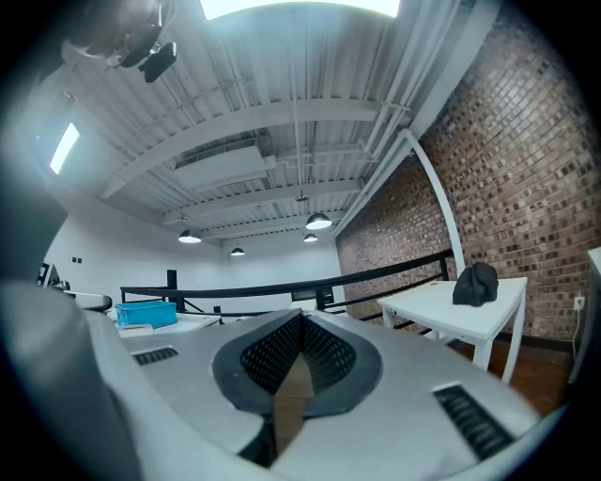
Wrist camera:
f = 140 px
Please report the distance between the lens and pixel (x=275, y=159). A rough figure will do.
205 centimetres.
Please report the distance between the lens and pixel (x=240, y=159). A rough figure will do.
186 centimetres.
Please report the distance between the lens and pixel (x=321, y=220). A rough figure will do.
278 centimetres.
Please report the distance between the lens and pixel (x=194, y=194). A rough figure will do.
293 centimetres.
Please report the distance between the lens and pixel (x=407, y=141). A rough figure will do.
156 centimetres.
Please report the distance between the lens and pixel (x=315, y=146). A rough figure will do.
216 centimetres.
